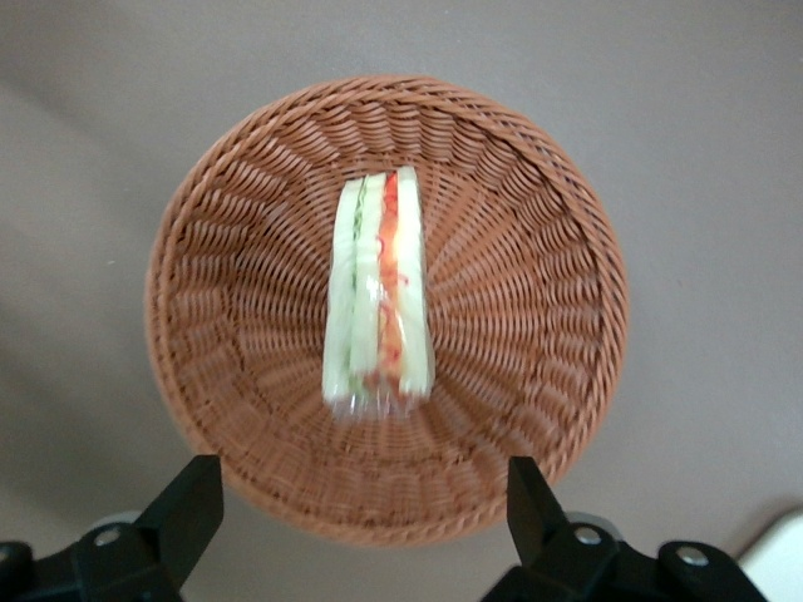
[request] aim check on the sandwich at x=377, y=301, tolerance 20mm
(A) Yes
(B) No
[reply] B
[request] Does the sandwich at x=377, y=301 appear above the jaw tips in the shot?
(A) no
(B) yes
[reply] B
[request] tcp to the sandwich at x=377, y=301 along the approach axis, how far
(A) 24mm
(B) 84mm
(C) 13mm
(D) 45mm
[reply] B
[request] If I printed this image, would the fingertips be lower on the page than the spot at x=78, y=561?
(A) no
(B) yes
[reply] A
